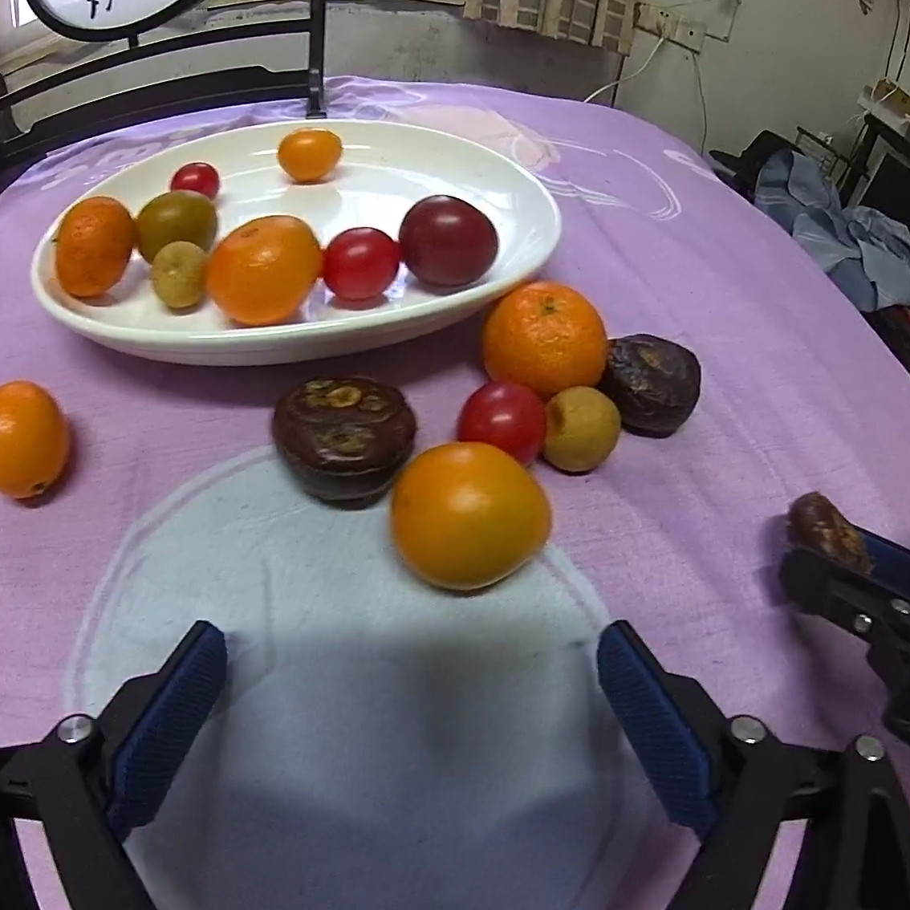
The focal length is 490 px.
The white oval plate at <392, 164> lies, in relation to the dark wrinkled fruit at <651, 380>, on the left side of it in the image.
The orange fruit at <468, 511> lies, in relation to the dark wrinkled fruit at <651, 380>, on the left side of it in the image.
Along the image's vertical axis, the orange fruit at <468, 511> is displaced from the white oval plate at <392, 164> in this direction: down.
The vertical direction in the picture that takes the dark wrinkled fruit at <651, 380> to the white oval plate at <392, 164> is up.
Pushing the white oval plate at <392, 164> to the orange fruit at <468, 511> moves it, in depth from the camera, closer
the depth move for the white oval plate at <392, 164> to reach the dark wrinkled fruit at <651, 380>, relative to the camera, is closer
